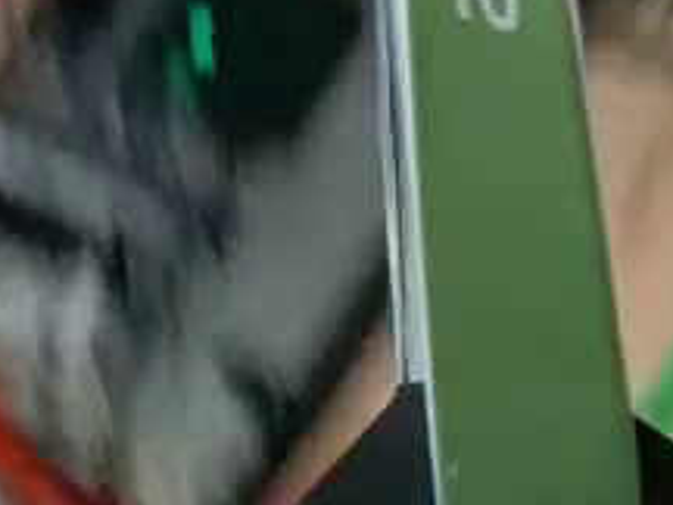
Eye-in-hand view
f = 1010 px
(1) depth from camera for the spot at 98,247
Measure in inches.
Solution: 140.0 in.
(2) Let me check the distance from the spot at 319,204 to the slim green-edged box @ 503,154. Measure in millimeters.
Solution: 2754 mm.
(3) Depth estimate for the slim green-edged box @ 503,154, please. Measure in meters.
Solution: 0.084 m.
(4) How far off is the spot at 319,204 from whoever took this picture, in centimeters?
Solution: 283.4 cm.
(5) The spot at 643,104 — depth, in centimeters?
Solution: 39.5 cm.
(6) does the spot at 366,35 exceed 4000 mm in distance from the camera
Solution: No.
